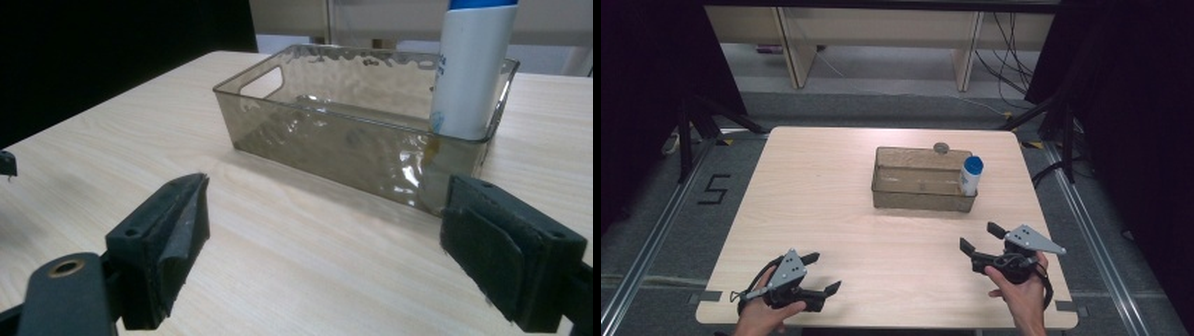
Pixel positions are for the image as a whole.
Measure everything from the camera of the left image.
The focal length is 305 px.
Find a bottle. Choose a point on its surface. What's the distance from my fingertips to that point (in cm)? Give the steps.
Where the fingertips would meet: at (319, 185), depth ≈ 11.2 cm
Bottle: at (471, 66), depth ≈ 17.1 cm
Ahead = object depth - fingertip depth = 17.1 - 11.2 = 5.9 cm
Right of the fingertips ≈ 9.1 cm
Down from the fingertips ≈ -6.4 cm
Distance = sqrt(ahead^2 + right^2 + down^2) = sqrt(5.9^2 + 9.1^2 + (-6.4)^2) = 12.6 cm
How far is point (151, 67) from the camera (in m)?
1.207
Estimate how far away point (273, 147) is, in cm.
32.0
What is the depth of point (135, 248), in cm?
6.2
